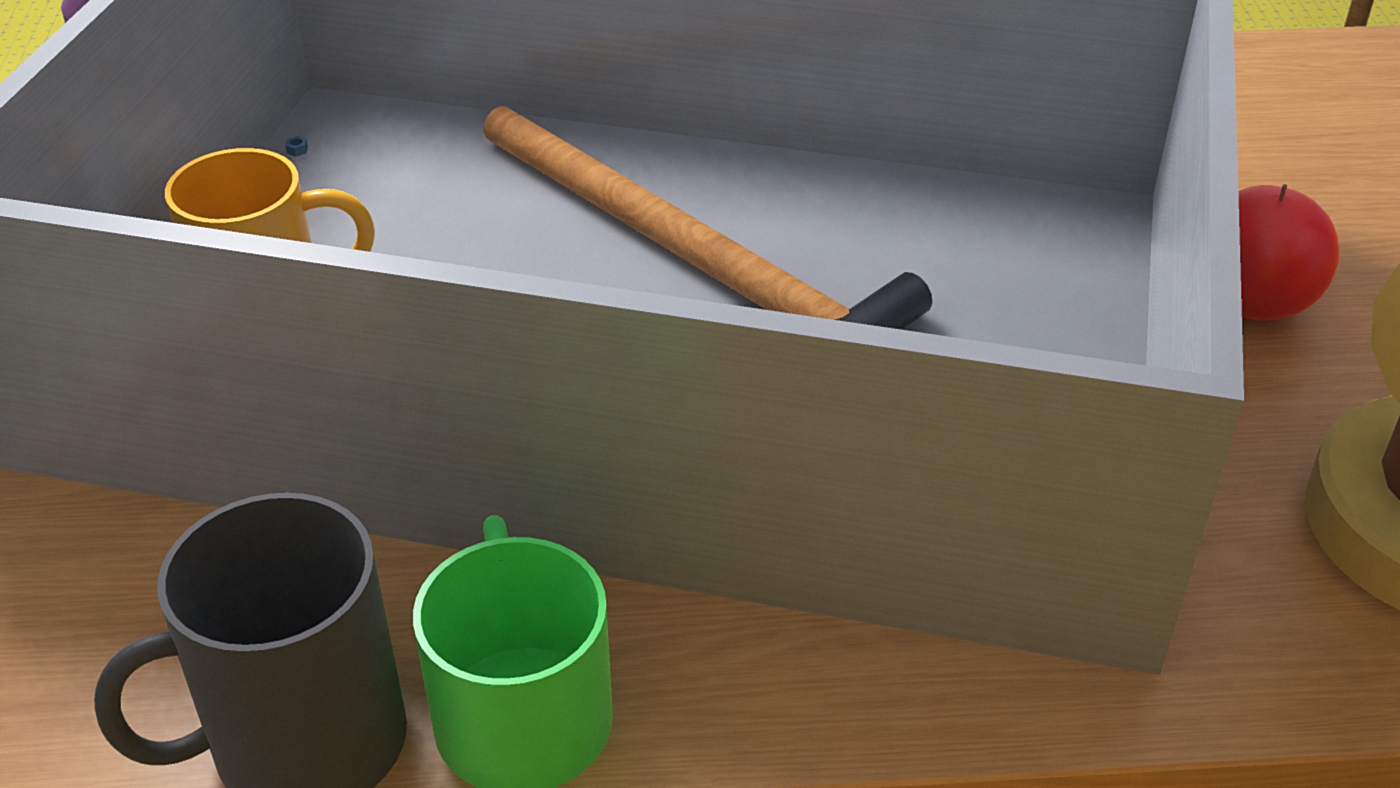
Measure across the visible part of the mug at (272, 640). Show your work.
True size ≈ 9.9 cm
Opposite edges: (136, 640), (390, 640)
Size in pixels = 390 - 136 = 254 px
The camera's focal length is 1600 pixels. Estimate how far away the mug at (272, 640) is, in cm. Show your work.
Depth = focal length × true size / size in pixels = 1600 × 9.9 / 254 = 62.4 cm
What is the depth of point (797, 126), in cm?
104.4
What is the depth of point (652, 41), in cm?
102.7
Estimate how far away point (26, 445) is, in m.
0.818
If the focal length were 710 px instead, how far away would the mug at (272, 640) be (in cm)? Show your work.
Depth = focal length × true size / size in pixels = 710 × 9.9 / 254 = 27.7 cm
